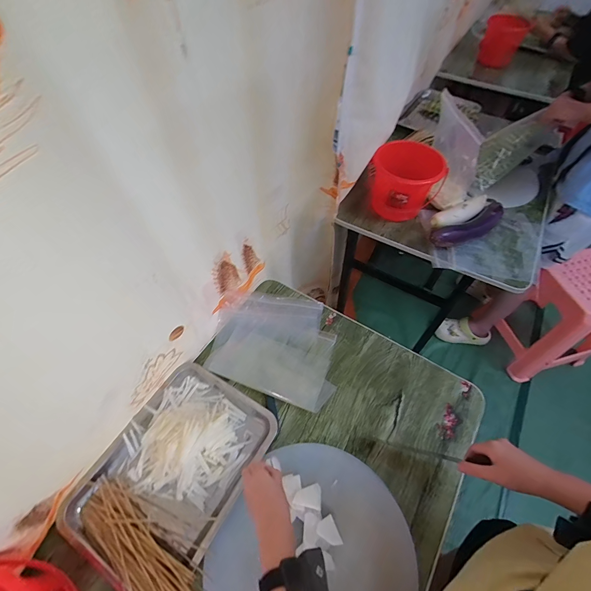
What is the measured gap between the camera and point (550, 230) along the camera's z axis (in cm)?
108.1

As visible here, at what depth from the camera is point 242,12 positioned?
0.439 meters

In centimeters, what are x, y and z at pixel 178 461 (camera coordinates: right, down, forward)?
(-21.4, 30.4, 58.9)

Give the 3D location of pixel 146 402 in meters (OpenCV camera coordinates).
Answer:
(-0.301, 0.215, 0.650)

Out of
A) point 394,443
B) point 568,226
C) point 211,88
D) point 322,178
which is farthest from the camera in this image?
point 568,226

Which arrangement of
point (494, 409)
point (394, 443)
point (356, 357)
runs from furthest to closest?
point (494, 409), point (356, 357), point (394, 443)

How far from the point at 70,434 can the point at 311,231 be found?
851mm

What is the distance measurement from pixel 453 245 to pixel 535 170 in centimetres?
55.5

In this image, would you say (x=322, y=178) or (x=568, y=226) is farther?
(x=568, y=226)

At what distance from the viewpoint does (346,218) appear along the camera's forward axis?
97.7 centimetres

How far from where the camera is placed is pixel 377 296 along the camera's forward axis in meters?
1.561

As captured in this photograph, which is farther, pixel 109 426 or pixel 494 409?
pixel 494 409

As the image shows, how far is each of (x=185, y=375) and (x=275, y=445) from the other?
0.245 metres

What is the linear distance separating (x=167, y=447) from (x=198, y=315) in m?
0.251

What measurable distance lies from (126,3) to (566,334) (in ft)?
5.253

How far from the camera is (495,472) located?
1.599 feet

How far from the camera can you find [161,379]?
0.661 m

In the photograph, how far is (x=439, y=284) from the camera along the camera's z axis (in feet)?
5.515

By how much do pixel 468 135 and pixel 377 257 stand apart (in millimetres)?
470

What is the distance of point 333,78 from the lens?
0.683m

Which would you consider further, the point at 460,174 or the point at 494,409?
the point at 494,409

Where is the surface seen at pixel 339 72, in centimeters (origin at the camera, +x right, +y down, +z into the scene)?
(9.2, -46.5, 67.4)

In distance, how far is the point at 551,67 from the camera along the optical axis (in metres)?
1.557
